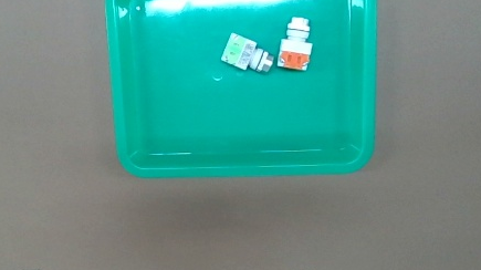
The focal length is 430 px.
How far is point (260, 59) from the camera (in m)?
0.547
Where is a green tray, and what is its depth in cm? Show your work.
Position in the image: (195, 115)
Edge pixels: (112, 77), (375, 64)
Size in the image = √((375 - 112)² + (77 - 64)²) = 263 px
True size ≈ 32.4 cm
Depth = focal length × true size / size in the image = 430 × 32.4 / 263 = 53.0 cm
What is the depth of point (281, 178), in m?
0.584
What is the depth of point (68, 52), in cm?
57.7
